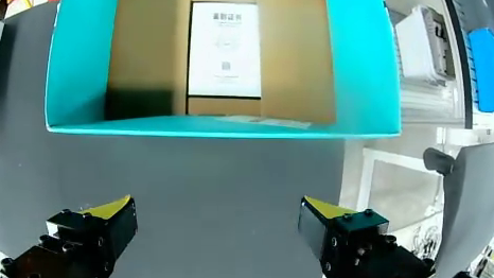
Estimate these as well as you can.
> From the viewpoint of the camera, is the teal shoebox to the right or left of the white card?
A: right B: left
B
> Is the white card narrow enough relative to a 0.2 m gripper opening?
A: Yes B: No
A
